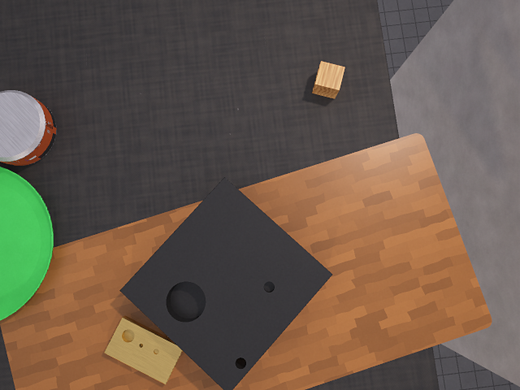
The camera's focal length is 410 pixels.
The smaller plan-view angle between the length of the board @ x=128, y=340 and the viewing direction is 65°.
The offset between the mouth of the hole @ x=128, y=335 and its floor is 0.3 inches.
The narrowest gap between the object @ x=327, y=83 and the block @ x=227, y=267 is 6.0 inches.
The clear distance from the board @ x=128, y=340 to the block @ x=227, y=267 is 0.2 inches.
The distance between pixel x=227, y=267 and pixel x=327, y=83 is 9.5 inches.
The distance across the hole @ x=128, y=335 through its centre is 0.6 inches.
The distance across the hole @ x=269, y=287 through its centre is 0.5 inches.
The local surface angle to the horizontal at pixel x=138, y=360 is 0°.
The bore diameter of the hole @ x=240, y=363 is 0.5 inches.
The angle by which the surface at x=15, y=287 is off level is 1°.
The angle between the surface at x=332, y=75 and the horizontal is 0°.
